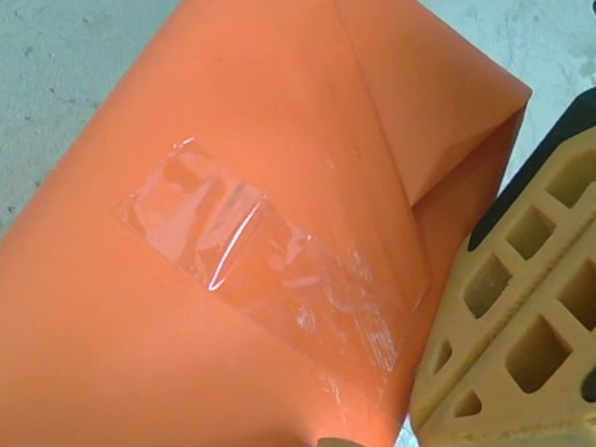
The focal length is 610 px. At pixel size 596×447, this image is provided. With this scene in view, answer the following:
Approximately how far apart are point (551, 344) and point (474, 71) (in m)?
0.06

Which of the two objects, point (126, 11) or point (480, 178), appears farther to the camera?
point (126, 11)

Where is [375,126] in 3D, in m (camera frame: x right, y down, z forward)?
(0.014, -0.017, 0.108)

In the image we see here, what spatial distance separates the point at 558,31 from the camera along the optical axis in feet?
1.26

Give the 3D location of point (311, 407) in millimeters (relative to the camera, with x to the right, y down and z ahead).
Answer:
(2, 28, 92)

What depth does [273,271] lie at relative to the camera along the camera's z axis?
0.09 meters

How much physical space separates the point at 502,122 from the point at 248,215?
59 mm

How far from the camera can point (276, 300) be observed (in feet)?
0.30

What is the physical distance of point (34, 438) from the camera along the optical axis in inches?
3.00

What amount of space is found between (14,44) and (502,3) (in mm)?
274

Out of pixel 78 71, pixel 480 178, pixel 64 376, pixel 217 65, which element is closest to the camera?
pixel 64 376

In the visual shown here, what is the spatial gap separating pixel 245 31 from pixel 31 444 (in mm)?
71

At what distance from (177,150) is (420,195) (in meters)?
0.04

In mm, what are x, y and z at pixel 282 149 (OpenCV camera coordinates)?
(-2, -12, 99)

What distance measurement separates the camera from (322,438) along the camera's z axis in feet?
0.29

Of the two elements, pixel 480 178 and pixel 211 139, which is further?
pixel 480 178

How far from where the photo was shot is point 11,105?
231 mm

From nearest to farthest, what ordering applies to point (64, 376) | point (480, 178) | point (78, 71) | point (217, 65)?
point (64, 376) < point (217, 65) < point (480, 178) < point (78, 71)

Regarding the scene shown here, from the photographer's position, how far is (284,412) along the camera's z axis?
0.295 ft

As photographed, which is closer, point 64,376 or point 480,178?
point 64,376

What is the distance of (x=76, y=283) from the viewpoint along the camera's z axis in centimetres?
8.3

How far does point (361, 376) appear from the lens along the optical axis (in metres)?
0.10
